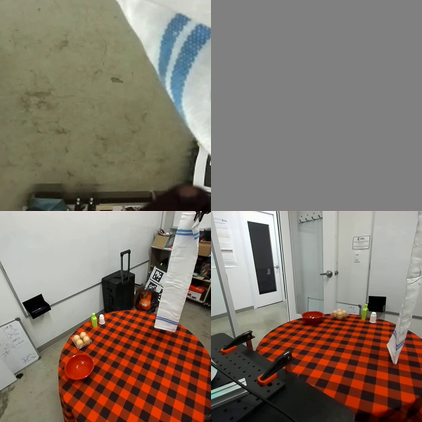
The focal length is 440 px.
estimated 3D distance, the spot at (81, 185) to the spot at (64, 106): 0.53 m.
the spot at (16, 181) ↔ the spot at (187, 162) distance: 0.86 m.
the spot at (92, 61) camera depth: 1.85 m.
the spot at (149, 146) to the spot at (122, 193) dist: 0.37 m.
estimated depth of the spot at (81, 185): 2.33 m.
